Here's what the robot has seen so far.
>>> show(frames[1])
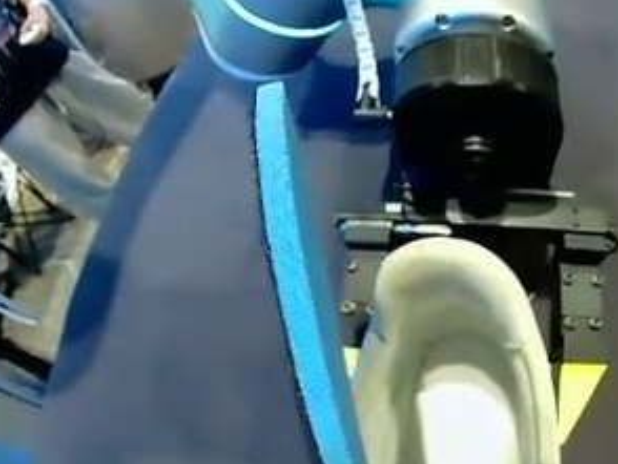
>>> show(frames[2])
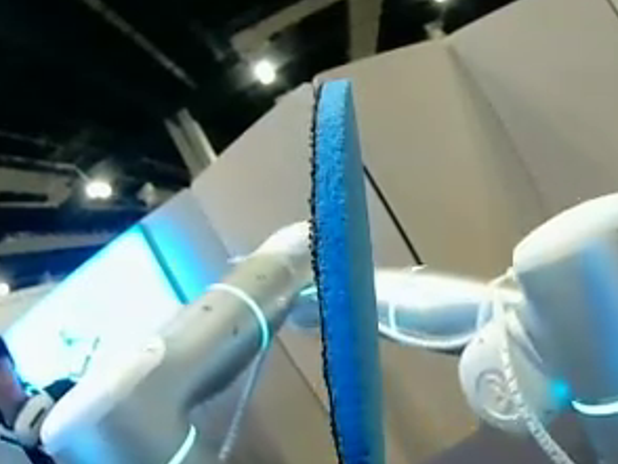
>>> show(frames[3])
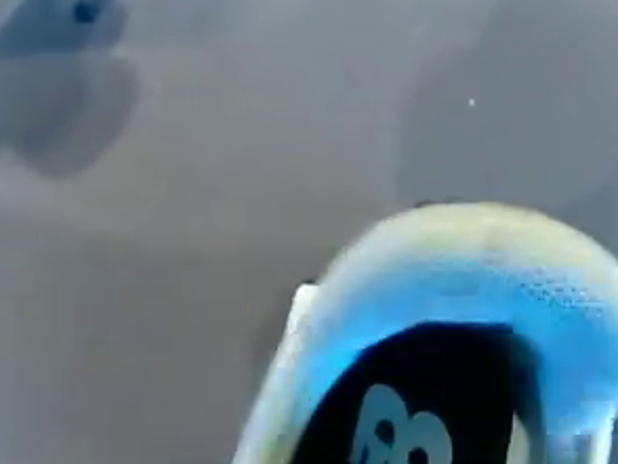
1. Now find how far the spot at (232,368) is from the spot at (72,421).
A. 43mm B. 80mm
B
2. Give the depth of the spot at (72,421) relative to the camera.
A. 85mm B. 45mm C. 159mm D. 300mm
C
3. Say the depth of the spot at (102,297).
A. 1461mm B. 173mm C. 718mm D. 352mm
B
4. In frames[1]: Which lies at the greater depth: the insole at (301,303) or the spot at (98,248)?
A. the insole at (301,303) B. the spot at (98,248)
B
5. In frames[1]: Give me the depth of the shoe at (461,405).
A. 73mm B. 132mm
B
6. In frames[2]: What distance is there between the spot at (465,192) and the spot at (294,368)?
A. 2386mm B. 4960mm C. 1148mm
C
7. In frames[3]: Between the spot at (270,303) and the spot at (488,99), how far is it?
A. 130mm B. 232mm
A
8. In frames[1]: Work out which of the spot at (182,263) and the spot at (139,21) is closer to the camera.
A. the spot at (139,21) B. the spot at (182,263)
B
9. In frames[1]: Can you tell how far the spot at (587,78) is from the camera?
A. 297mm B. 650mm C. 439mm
A
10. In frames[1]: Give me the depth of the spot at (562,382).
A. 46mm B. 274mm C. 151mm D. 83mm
C
